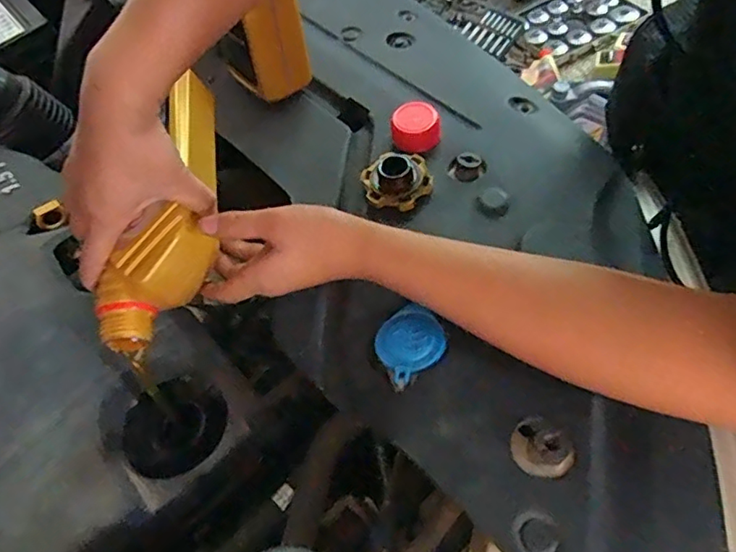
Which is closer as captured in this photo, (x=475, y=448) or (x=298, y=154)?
(x=475, y=448)

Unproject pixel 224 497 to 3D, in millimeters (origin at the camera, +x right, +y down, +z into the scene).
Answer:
(-125, 192, 481)

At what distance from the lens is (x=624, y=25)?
78.24 inches

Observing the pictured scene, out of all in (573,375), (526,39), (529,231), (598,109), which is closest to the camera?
(573,375)

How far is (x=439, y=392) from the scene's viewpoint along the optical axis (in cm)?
38.2

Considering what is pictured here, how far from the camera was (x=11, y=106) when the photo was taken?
721 mm

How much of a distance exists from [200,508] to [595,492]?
31.8 centimetres

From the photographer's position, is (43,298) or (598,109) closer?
(43,298)

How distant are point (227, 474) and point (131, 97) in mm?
322

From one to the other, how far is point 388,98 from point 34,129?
51.0cm

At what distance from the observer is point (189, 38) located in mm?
370

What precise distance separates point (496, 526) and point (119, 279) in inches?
12.63

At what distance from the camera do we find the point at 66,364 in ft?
1.638

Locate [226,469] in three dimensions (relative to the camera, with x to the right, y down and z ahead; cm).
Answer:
(-12.6, 17.1, 49.0)

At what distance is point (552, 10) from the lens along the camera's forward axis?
210.3 cm

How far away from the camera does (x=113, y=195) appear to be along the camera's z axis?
0.392 meters

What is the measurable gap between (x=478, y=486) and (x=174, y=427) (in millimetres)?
301

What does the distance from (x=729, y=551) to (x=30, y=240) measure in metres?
0.646

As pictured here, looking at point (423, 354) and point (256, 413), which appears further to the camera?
point (256, 413)

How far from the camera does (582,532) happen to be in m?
0.324

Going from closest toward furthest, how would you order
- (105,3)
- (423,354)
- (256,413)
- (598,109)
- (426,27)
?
(423,354)
(256,413)
(426,27)
(105,3)
(598,109)

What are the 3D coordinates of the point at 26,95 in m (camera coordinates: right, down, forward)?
(-0.459, -0.242, 0.728)

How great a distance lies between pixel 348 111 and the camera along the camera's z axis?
57.5cm
